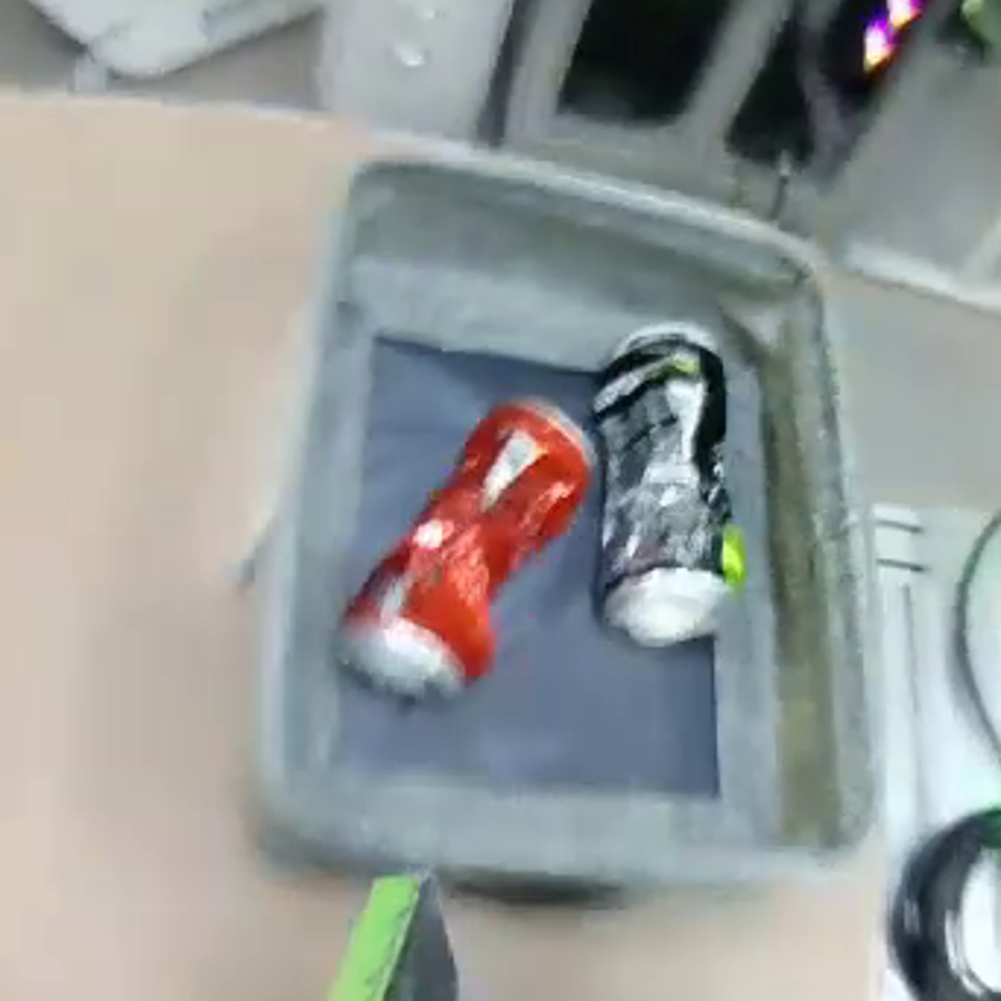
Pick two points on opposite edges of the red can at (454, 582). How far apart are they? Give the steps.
True size ≈ 12.8 cm
Edges: (386, 686), (566, 416)
Size in the image = √((566 − 386)² + (686 − 416)²) = 324 px
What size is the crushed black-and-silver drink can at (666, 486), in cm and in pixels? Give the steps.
True size ≈ 14.1 cm
Edges: (659, 326), (674, 642)
Size in the image = √((674 − 659)² + (642 − 326)²) = 316 px
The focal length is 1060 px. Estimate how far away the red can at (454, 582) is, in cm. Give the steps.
Distance from the camera = focal length × true size ÷ size in the image = 1060 × 12.8 ÷ 324 = 41.9 cm
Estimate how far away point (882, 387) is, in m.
1.748
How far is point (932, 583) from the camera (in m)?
0.684
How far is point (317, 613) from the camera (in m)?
0.417
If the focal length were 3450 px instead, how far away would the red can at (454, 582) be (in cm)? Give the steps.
Distance from the camera = focal length × true size ÷ size in the image = 3450 × 12.8 ÷ 324 = 136.3 cm
